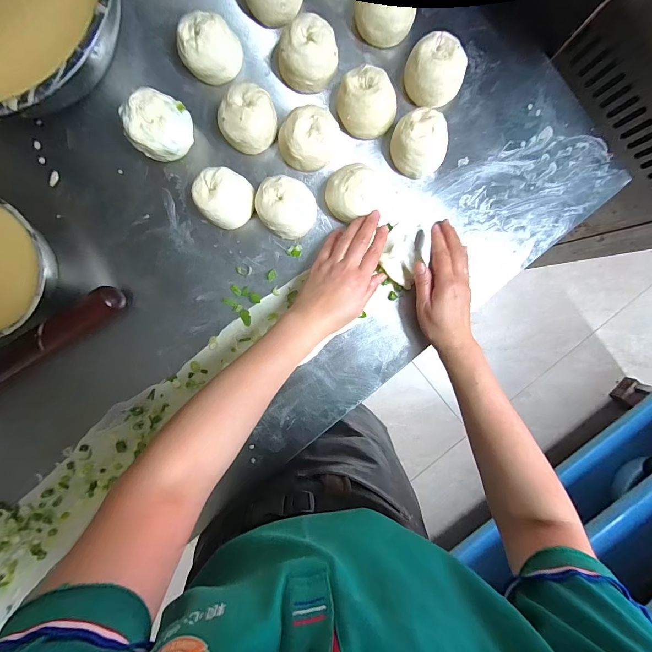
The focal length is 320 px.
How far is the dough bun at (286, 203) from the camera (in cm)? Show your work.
Opposite edges: (285, 175), (285, 239)
Real size: about 8.2 cm
Apparent size = 239 - 175 = 64 px
Distance = focal length * real size / apparent size = 320 * 8.2 / 64 = 41.0 cm
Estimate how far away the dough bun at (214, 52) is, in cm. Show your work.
Opposite edges: (210, 12), (210, 85)
Real size: about 9.0 cm
Apparent size = 85 - 12 = 73 px
Distance = focal length * real size / apparent size = 320 * 9.0 / 73 = 39.5 cm
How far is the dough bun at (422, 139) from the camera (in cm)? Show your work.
Opposite edges: (419, 107), (419, 179)
Real size: about 9.2 cm
Apparent size = 179 - 107 = 72 px
Distance = focal length * real size / apparent size = 320 * 9.2 / 72 = 40.9 cm
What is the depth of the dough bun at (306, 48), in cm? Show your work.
Opposite edges: (306, 12), (306, 94)
Real size: about 10.2 cm
Apparent size = 94 - 12 = 82 px
Distance = focal length * real size / apparent size = 320 * 10.2 / 82 = 39.8 cm
